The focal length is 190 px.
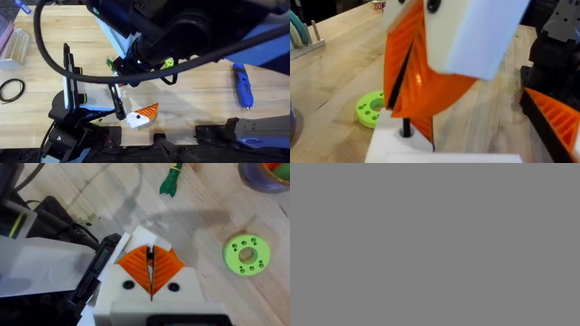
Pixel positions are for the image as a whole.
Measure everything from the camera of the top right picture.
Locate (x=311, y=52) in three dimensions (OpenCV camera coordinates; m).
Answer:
(-0.338, -0.079, 0.527)

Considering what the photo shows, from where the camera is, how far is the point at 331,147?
0.306 meters

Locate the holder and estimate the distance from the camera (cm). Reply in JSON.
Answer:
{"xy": [390, 146], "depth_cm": 11.2}

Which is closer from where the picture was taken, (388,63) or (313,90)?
(388,63)

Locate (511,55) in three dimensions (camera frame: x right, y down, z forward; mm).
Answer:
(246, -84, 631)

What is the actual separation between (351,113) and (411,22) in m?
0.286

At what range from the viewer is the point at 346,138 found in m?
0.321

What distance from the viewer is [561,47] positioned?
38.5 cm

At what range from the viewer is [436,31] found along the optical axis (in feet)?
0.322

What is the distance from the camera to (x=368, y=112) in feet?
1.153

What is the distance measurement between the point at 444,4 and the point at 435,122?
298 mm

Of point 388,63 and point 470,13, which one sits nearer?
point 470,13

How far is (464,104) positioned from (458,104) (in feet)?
0.045

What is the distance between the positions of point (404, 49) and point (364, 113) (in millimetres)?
238

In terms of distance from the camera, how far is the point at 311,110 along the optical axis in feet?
1.195

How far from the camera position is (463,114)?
39.4 centimetres

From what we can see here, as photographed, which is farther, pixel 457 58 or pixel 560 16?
pixel 560 16

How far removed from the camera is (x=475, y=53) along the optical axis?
0.312 ft
